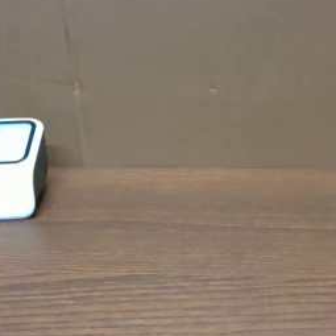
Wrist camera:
Camera-to-point at <316, 91> range? Give it in millimetres. Answer in a sentence. It's roughly 596 mm from the lens.
More than 300 mm between the camera and the white scanner at <3, 168>? True or false? true
What's the z-distance of the point at <187, 318> from the camera? Give it in millimetres. Tell me briefly. Maybe 357 mm.
what depth is the brown cardboard wall at <284, 54> at
Give it in millimetres. Tell me briefly. Maybe 580 mm.
The point at <323, 156> is how far from the camera? Give it in millimetres. Tell me briefly. Approximately 633 mm.
Depth comparison between the point at <2, 265> and the point at <13, 45>: which is farther? Answer in a sentence. The point at <13, 45> sits farther back.
Work out how far the white scanner at <3, 168> is from the brown cardboard wall at <284, 54>. Give it in millimetres. Answer in a sentence. I'd say 388 mm.
